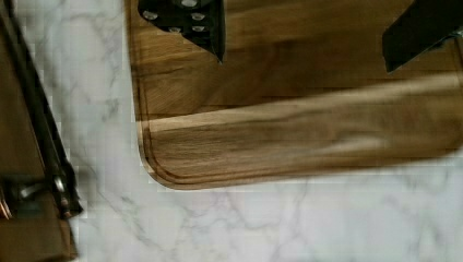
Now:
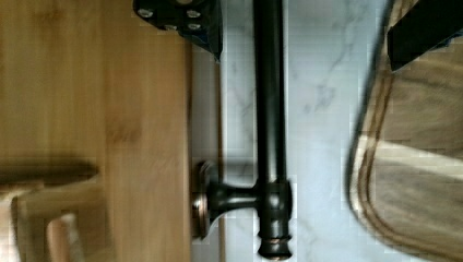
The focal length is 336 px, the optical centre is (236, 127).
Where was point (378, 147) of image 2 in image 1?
[150, 125]
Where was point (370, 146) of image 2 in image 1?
[145, 126]
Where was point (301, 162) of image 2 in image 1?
[111, 156]
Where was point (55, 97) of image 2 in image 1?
out of view
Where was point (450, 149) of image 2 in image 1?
[193, 108]
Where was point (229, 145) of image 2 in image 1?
hidden
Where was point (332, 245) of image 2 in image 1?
[151, 205]
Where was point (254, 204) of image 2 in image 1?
[47, 186]
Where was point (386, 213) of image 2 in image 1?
[170, 167]
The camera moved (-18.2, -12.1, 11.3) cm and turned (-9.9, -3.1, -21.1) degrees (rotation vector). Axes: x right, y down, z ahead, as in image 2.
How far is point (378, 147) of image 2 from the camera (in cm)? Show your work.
Same point in image 1: (150, 125)
Lens distortion: small
Without the rotation = (150, 125) rotated by (9.9, 3.1, 21.1) degrees = (184, 40)
Disparity in x = 184 − 378 = -194 px
Pixels from centre = 184 − 236 = -52 px
Depth = (focal length × move right − pixels from centre × move ahead) ÷ disparity = (336 × (-18.2) − (-52) × 11.3) ÷ (-194) = (-6115.2 − (-587.6)) ÷ (-194) = -5527.6 ÷ (-194) = 28.5 cm
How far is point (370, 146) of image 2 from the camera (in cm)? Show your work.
Same point in image 1: (145, 126)
Lens distortion: small
Without the rotation = (145, 126) rotated by (9.9, 3.1, 21.1) degrees = (179, 39)
Disparity in x = 179 − 370 = -191 px
Pixels from centre = 179 − 236 = -57 px
Depth = (focal length × move right − pixels from centre × move ahead) ÷ disparity = (336 × (-18.2) − (-57) × 11.3) ÷ (-191) = (-6115.2 − (-644.1)) ÷ (-191) = -5471.1 ÷ (-191) = 28.6 cm
